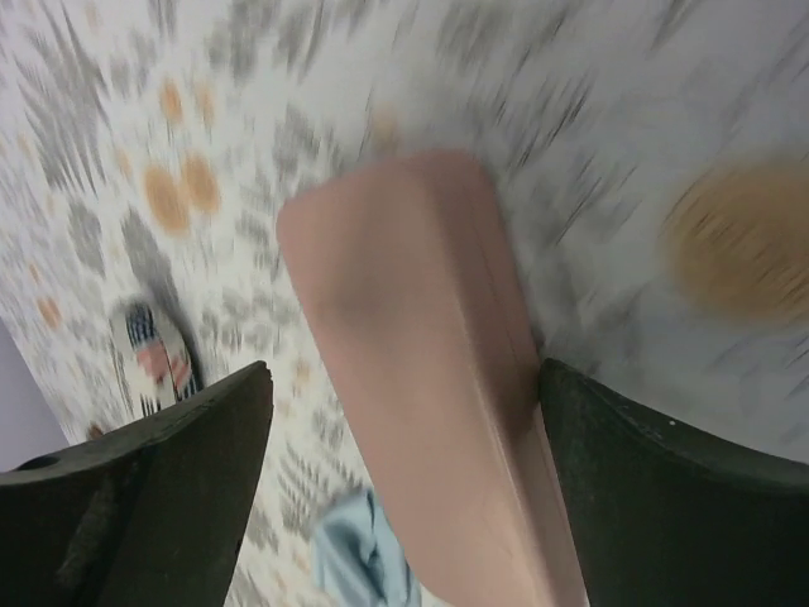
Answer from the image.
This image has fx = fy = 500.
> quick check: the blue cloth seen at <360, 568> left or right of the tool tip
Left.
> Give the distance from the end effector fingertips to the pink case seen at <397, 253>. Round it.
4 centimetres.
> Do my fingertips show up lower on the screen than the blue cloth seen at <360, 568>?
No.
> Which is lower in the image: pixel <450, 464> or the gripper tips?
Pixel <450, 464>.
